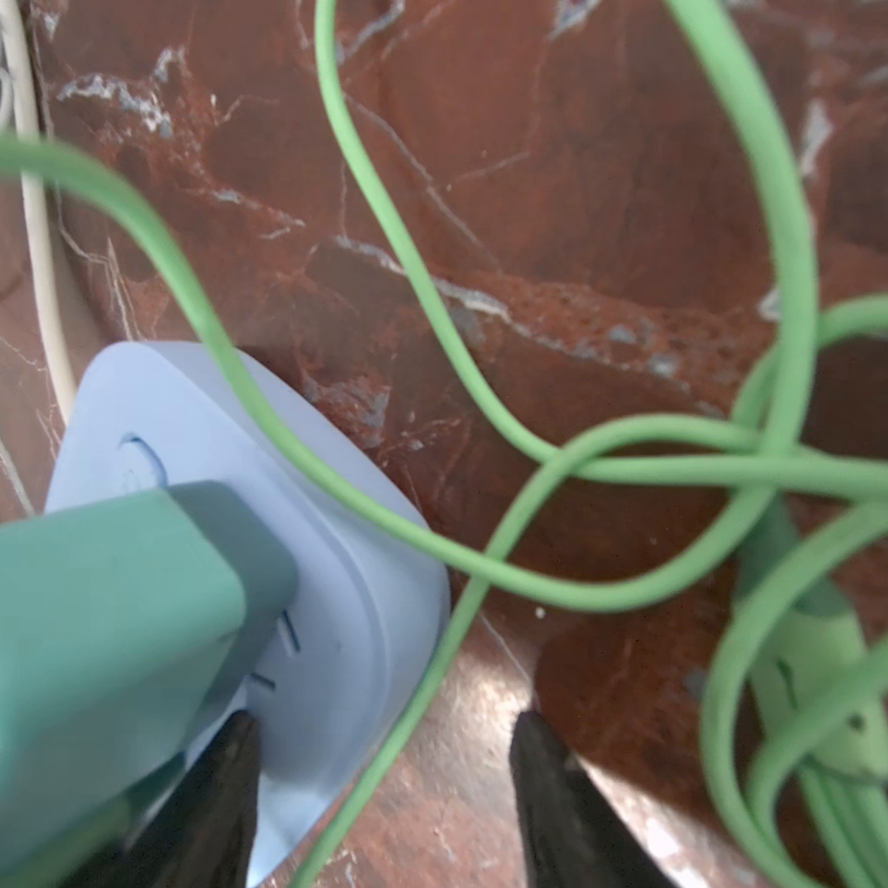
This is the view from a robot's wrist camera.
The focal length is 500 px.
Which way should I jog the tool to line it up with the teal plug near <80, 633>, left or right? left
